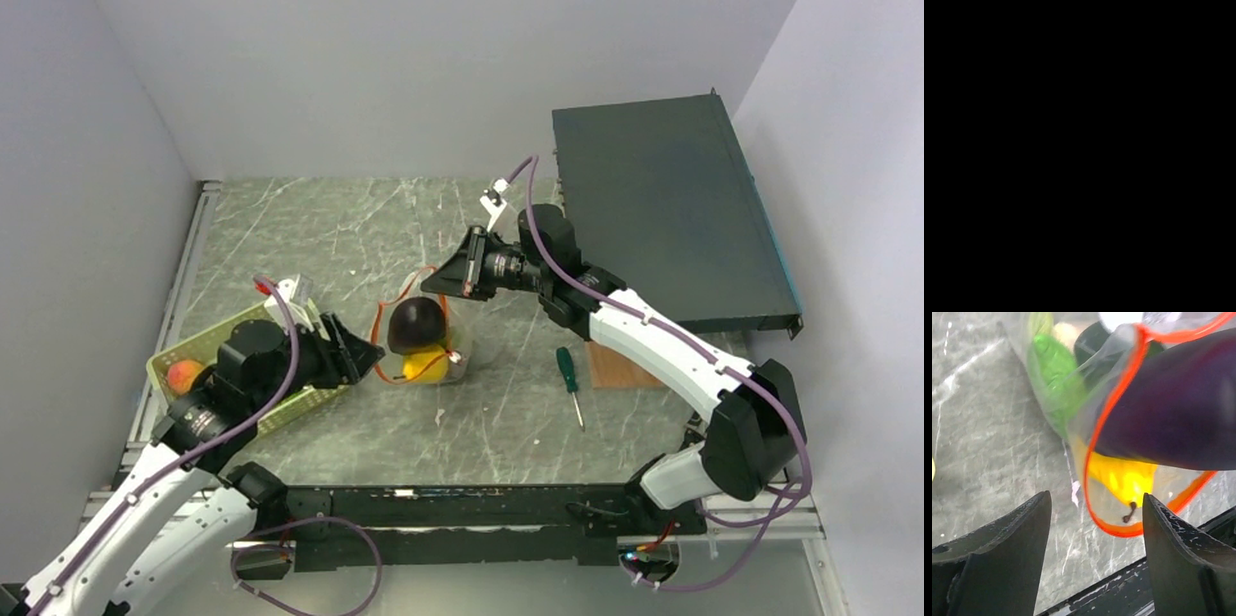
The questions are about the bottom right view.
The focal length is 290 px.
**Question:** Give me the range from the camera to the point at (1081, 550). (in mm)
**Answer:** 360 mm.

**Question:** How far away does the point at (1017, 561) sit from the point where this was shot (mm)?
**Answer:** 94 mm.

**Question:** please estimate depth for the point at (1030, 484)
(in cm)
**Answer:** 33.1 cm.

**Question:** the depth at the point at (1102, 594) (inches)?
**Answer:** 14.5 in.

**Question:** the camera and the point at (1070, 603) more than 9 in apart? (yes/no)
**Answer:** Yes.

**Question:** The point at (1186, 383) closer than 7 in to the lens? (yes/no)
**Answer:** Yes.

